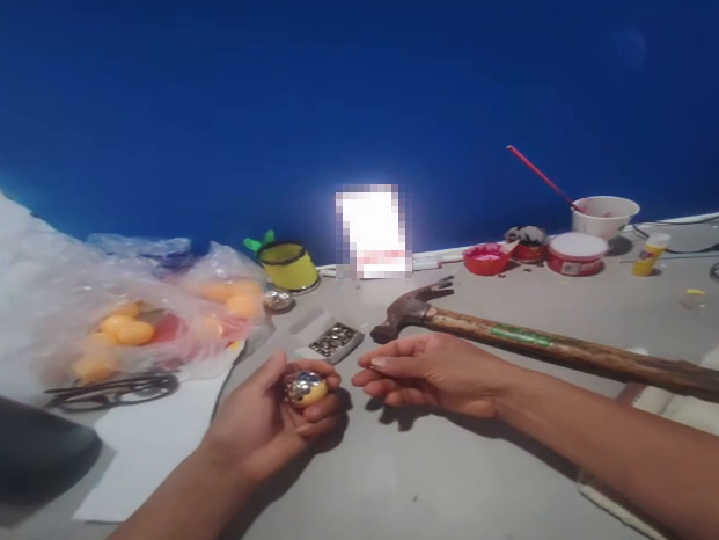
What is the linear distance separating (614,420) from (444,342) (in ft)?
0.442

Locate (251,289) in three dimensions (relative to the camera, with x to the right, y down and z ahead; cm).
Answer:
(-13.8, 3.3, 48.3)

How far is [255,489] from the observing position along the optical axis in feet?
0.888

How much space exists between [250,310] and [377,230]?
8.39 inches

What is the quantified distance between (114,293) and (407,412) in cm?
38.1

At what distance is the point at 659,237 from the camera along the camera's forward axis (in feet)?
1.280

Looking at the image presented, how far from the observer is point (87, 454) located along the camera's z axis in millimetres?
356

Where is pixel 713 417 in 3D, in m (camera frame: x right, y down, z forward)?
(0.280, 0.155, 0.268)

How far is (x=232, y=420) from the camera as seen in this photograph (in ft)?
0.911

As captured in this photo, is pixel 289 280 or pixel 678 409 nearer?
pixel 678 409

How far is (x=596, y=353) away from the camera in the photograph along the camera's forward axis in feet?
1.065

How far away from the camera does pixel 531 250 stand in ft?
1.564

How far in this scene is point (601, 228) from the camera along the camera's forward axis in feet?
1.464

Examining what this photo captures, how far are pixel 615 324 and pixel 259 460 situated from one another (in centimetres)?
38.1

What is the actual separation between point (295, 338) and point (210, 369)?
11.0 centimetres

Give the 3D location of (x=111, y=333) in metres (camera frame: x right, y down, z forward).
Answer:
(-0.315, 0.108, 0.486)

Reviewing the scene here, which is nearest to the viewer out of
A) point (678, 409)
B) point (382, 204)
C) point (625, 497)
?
point (625, 497)

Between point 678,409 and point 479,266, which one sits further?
point 479,266

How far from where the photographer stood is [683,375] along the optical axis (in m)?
0.289

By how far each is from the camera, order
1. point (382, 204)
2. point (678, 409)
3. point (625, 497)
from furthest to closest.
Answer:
point (382, 204) > point (678, 409) > point (625, 497)

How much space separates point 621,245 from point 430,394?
1.336 feet

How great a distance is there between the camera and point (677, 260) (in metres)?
0.443
